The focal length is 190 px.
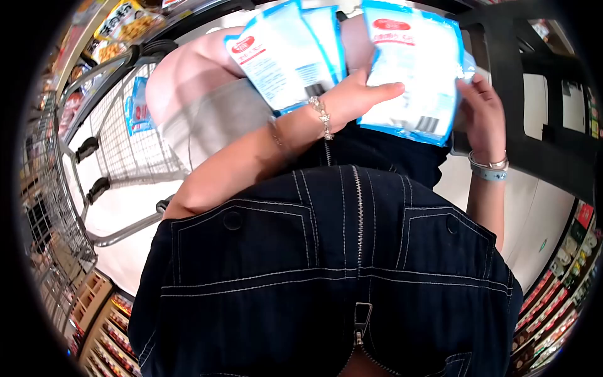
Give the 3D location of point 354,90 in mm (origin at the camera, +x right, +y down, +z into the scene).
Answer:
(45, -105, 190)

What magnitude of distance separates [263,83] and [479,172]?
1.114ft

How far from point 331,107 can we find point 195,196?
18.2cm

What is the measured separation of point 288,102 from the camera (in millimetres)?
306

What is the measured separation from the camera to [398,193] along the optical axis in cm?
13.7

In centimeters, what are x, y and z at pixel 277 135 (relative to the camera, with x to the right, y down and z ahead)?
(-3.8, -5.4, 19.7)

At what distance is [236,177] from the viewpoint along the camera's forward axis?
0.200 metres

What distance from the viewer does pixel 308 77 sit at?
26.1 cm

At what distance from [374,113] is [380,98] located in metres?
0.035

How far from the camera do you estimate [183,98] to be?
214 mm

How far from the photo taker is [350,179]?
0.140 meters

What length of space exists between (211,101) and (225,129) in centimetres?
5.0

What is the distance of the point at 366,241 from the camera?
0.123m

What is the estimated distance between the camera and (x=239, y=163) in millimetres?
196

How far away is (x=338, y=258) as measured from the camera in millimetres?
125

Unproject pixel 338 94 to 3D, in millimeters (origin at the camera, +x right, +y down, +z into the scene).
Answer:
(27, -99, 191)

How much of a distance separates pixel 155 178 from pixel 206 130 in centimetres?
50.5
